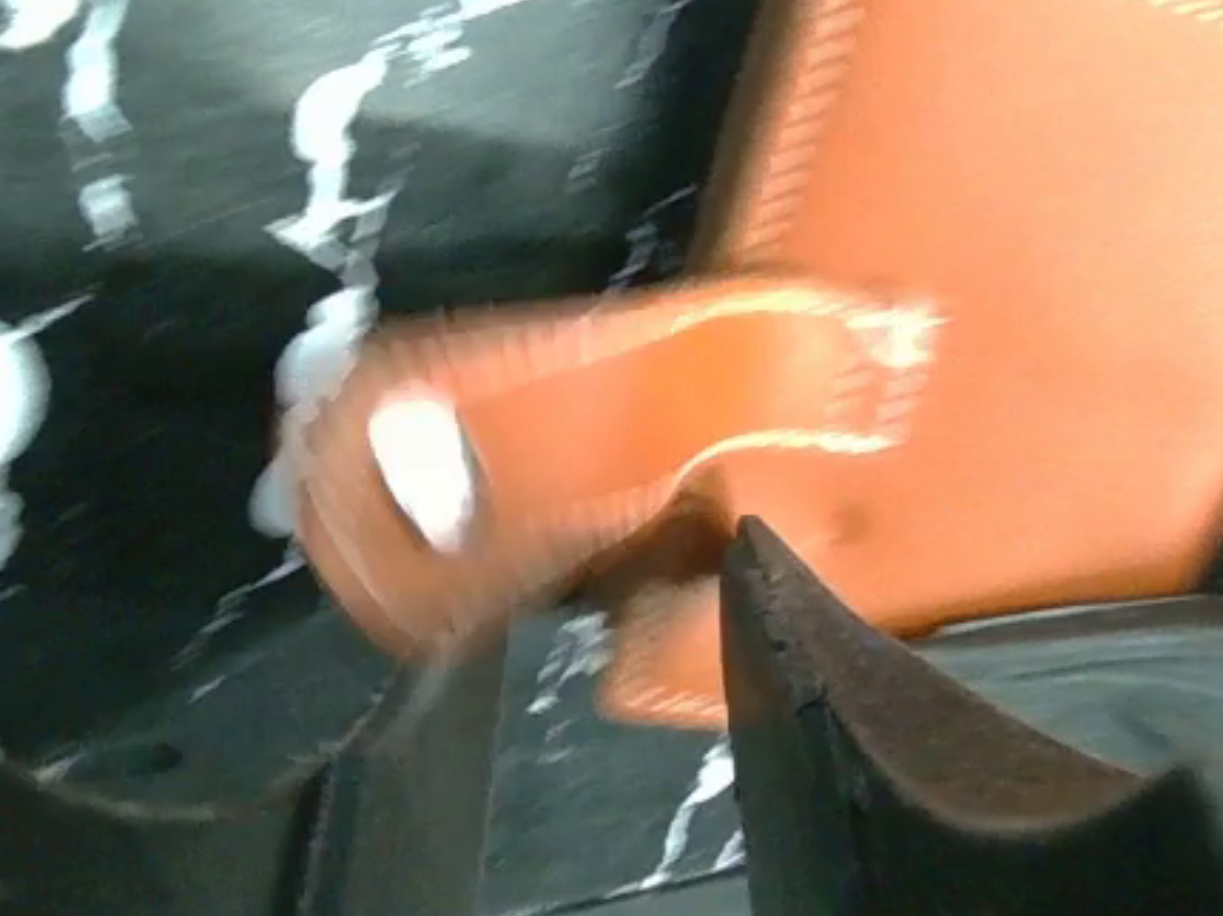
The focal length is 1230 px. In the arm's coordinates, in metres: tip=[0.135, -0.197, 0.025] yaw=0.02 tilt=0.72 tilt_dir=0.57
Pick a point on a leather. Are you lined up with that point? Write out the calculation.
Leather: at (1062, 157)
Where the gripper would land, going straight down: (606, 535)
Error right in the picture ≈ 0.043 m
Error up in the picture ≈ 0.045 m
Picture right, in the arm's axes = (cos(yaw), sin(yaw)) = (cos(0.02), sin(0.02)) = (1.000, 0.020)
Picture up, in the arm's axes = (-sin(yaw), cos(yaw)) = (-0.020, 1.000)
Move = error right × picture right + error up × picture up = 0.043 × (1.000, 0.020) + 0.045 × (-0.020, 1.000) = (0.042, 0.046) m
Target = tip + move = (0.135, -0.197) + (0.042, 0.046) = (0.177, -0.151) m
Length of the move = √(0.042² + 0.046²) = 0.062 m
Lined up (within 0.02 m)? 0.062 ≥ 0.02, so no
